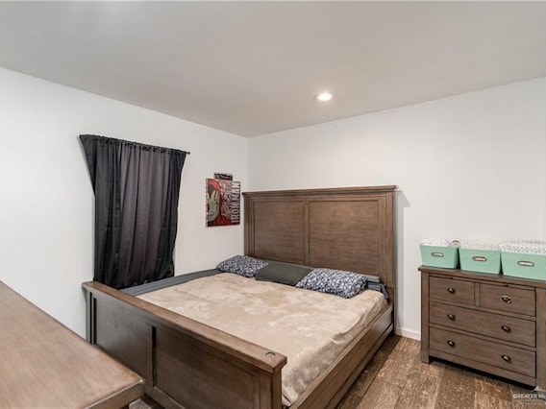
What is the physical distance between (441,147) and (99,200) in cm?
330

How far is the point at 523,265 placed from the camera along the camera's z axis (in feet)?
7.29

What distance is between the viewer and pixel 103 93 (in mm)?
2528

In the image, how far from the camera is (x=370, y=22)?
1616 millimetres

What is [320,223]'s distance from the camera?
137 inches

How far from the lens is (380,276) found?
3.06m

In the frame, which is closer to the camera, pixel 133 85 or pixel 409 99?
pixel 133 85

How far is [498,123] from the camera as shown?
2587 millimetres

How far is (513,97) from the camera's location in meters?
2.52

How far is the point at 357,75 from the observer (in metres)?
2.27

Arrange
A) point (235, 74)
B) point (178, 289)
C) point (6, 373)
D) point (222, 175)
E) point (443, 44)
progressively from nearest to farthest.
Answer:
point (6, 373), point (443, 44), point (235, 74), point (178, 289), point (222, 175)

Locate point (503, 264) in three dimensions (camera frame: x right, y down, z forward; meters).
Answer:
(1.84, 0.48, 2.33)

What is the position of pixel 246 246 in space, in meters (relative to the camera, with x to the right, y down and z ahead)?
(-0.41, 0.63, 4.18)

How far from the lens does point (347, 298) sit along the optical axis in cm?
268

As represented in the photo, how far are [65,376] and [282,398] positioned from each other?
1.06m

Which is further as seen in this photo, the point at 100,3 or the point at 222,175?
the point at 222,175

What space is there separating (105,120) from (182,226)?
4.48 ft

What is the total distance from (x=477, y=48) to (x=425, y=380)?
2.46 meters

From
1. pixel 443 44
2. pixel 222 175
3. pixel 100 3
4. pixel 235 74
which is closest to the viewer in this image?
pixel 100 3

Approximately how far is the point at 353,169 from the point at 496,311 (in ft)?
6.09

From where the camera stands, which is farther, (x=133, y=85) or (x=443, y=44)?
(x=133, y=85)

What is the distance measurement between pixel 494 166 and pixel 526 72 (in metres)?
0.76

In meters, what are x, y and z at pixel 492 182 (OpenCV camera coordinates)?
(1.96, -0.19, 2.61)
